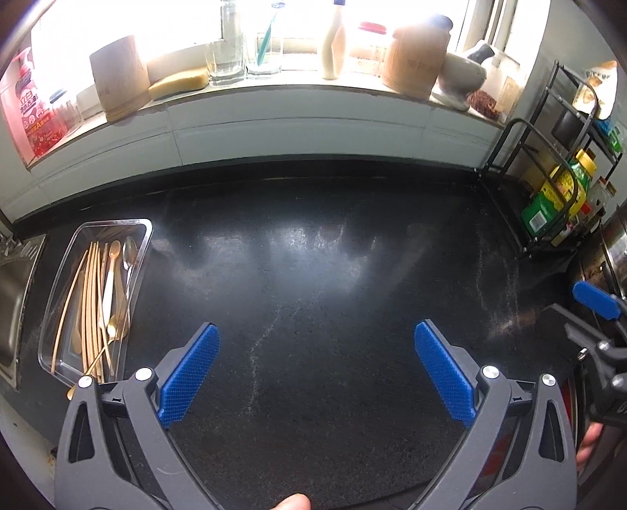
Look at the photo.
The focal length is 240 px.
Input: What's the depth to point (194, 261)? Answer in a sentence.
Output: That's 31.6 centimeters.
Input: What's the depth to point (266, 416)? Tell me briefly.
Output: 22.1 centimeters.
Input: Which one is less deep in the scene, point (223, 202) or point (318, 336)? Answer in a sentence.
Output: The closer one is point (318, 336).
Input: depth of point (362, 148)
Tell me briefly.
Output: Maybe 40.5 centimeters.
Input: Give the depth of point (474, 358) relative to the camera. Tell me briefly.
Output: 26.6 centimeters or so.
